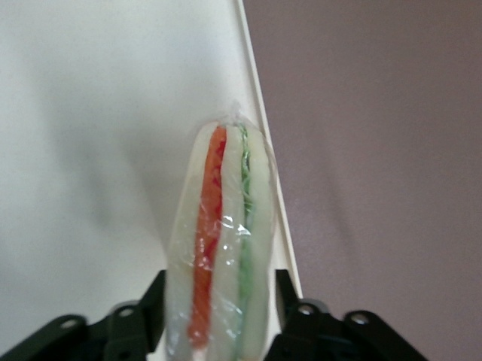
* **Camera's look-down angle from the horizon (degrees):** 86
